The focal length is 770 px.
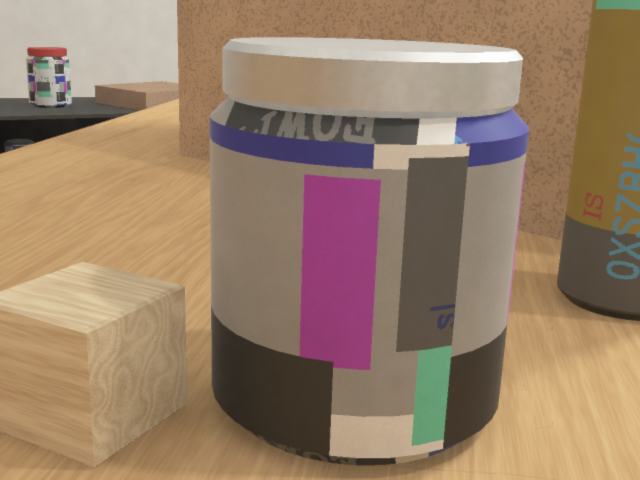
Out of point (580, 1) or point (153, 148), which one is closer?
point (580, 1)

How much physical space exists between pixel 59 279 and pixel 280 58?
0.093 m

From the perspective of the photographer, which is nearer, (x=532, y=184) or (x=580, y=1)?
(x=580, y=1)

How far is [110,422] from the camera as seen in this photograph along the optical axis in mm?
199

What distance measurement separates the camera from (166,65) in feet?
11.425

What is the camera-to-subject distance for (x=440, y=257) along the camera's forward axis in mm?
184

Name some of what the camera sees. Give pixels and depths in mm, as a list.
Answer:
- block (90, 359): 189 mm

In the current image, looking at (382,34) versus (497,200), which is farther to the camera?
(382,34)

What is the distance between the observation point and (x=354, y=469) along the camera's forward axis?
201 mm

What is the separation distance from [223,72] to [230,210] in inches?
1.46

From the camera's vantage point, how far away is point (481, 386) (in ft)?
0.672

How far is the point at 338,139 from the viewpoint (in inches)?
6.84

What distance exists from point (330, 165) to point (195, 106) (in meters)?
0.437

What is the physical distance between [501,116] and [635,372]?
0.396 ft

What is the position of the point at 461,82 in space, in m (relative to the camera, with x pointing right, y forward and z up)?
(0.032, 0.177, 0.036)

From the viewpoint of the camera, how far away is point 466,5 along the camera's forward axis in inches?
16.75

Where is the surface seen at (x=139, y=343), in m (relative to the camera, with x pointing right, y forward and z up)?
(-0.048, 0.205, -0.027)

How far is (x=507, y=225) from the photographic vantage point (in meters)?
0.197
